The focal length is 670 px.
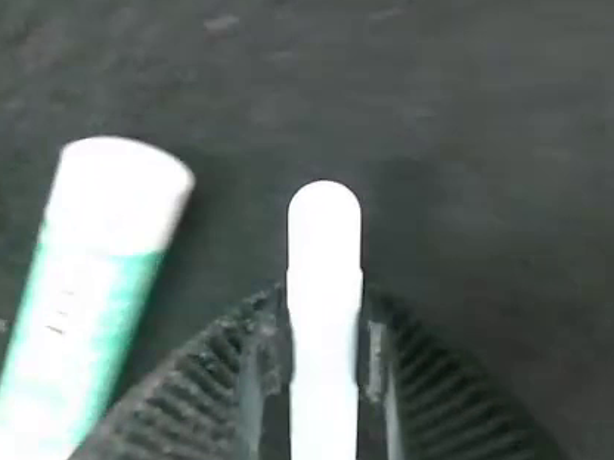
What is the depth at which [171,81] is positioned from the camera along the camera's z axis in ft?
0.407

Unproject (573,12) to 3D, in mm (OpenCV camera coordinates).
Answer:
(45, -37, 111)

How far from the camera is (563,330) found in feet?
0.442

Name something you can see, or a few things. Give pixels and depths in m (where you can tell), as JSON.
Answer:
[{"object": "thin white stick", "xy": [326, 248]}, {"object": "glue stick", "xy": [81, 305], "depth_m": 0.128}]

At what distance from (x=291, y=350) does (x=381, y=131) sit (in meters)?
0.044

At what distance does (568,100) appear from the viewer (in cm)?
11.7

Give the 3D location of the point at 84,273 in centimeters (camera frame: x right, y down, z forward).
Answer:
(-4.0, 0.8, 12.6)

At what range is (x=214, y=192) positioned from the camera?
13.1 cm

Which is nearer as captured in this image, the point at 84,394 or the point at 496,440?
the point at 496,440

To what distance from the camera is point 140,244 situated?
12.6cm

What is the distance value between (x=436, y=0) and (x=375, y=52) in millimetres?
13

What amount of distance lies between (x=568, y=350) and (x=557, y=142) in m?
0.045

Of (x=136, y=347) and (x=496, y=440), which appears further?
(x=136, y=347)

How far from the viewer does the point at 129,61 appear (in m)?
0.123

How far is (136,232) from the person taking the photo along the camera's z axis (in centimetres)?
12.5

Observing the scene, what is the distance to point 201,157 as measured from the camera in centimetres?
12.9
